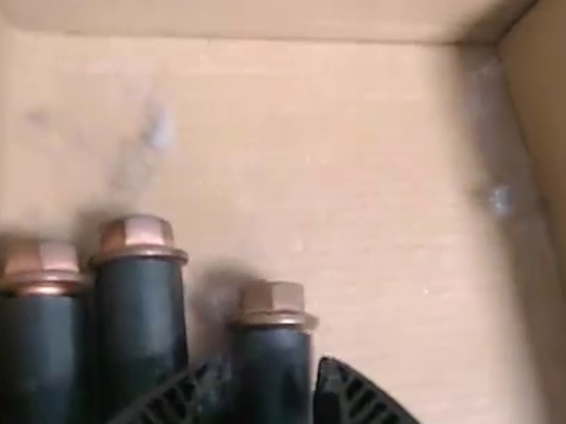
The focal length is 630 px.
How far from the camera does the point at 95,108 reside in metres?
0.16

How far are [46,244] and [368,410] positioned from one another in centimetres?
7.0

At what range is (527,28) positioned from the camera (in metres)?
0.18

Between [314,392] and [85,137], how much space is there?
8.2cm

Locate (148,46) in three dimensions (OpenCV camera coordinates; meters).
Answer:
(-0.035, -0.043, 0.168)

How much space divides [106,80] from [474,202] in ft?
0.34

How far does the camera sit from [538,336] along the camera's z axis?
166 mm

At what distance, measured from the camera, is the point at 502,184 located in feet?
0.59

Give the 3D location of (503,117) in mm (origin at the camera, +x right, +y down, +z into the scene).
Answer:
(65, -28, 189)

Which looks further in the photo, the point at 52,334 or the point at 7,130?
the point at 7,130

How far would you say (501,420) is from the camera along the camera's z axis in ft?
0.51

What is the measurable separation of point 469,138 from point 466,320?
54mm

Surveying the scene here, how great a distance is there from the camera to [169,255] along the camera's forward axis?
13.1cm

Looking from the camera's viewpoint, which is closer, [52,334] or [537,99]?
[52,334]

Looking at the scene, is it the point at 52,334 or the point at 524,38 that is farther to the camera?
the point at 524,38

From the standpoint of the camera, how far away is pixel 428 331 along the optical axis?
0.523 feet

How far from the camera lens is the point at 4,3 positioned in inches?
5.83
